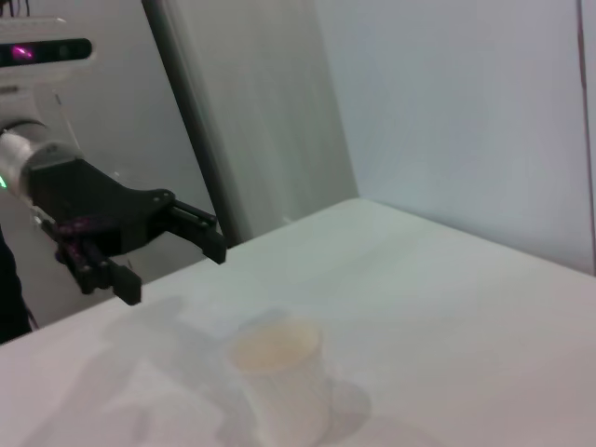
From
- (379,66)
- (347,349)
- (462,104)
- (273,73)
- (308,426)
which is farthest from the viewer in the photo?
(273,73)

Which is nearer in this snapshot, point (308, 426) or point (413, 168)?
point (308, 426)

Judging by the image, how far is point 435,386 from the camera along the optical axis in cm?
46.6

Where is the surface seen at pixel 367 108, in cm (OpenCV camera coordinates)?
(8.8, -16.3, 78.7)

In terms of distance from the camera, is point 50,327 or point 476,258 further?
point 50,327

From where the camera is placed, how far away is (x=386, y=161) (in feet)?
2.626

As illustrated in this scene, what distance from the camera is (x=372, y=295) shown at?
24.55 inches

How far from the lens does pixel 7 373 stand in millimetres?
654

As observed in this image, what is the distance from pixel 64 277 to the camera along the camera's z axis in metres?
2.237

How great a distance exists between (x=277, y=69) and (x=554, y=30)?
41.66 inches

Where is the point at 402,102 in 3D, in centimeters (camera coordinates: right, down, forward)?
(12.5, -15.5, 71.5)

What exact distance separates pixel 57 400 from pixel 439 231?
1.584 ft

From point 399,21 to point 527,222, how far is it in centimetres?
27.2

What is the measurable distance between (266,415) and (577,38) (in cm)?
39.9

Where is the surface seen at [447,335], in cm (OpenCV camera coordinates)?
(13.3, 10.3, 52.5)

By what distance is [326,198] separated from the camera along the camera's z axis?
1.538m

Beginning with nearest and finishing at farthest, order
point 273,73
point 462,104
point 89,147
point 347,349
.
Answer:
point 347,349 → point 462,104 → point 273,73 → point 89,147

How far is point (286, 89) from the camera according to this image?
1.483 metres

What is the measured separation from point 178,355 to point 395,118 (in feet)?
1.316

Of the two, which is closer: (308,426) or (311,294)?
(308,426)

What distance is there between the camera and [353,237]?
0.782 m

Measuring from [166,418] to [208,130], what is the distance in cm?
180.2

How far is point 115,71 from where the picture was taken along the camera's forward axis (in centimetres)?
214.8
